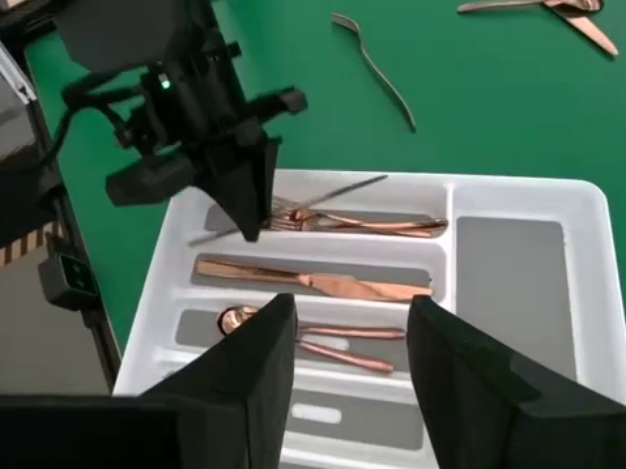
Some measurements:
distance from camera to the spot at 561,171: 0.410m
the spot at 456,285 observed depth: 0.379m
nearer the camera, the spot at 289,238 or the spot at 332,86: The spot at 289,238
nearer of the spot at 184,150 and the spot at 535,182: The spot at 184,150
camera-to-spot at 480,182 distance: 0.374m
dist the spot at 184,150 to the spot at 480,182: 0.250m
